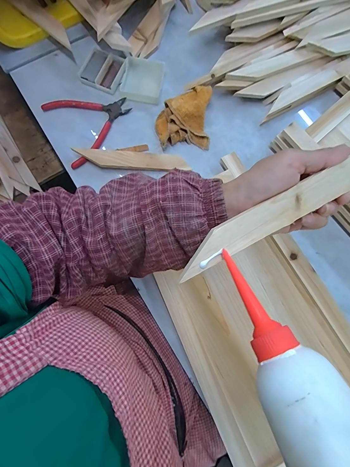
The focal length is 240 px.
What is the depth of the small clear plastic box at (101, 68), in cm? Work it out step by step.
Opposite edges: (84, 62), (121, 78)
True size across the view ≈ 7.4 cm
Size in pixels = √((121 − 84)² + (78 − 62)²) = 40 px
Depth = focal length × true size ÷ size in pixels = 240 × 7.4 ÷ 40 = 44.4 cm
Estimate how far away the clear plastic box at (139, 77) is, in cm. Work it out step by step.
Opposite edges: (146, 59), (138, 102)
True size across the view ≈ 7.9 cm
Size in pixels = √((146 − 138)² + (102 − 59)²) = 44 px
Depth = focal length × true size ÷ size in pixels = 240 × 7.9 ÷ 44 = 43.1 cm
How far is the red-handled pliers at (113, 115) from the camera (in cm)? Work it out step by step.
Opposite edges: (41, 106), (131, 108)
True size across the view ≈ 16.1 cm
Size in pixels = √((131 − 41)² + (108 − 106)²) = 90 px
Depth = focal length × true size ÷ size in pixels = 240 × 16.1 ÷ 90 = 42.9 cm
